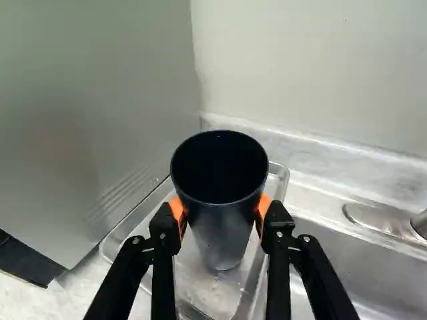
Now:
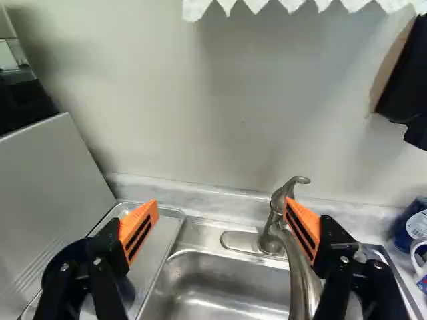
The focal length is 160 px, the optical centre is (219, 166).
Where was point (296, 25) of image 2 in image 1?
out of view
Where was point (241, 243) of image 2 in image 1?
[379, 221]
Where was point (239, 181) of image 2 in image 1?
[390, 134]
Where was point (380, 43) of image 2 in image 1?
out of view
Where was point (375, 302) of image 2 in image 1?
on the gripper
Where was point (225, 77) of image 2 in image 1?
out of view
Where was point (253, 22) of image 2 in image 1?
out of view
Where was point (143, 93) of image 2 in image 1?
out of view
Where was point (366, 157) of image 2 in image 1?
out of view
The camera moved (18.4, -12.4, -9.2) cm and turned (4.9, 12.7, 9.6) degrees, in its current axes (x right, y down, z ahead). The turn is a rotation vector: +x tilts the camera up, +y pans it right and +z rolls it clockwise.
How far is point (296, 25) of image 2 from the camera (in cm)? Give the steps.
Match in image 1: out of view, so can't triangulate
Depth by eye ≈ 25.2 cm
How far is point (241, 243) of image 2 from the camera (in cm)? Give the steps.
Match in image 1: (379, 221)
Lens distortion: too large to triangulate
Depth by eye ≈ 43.1 cm
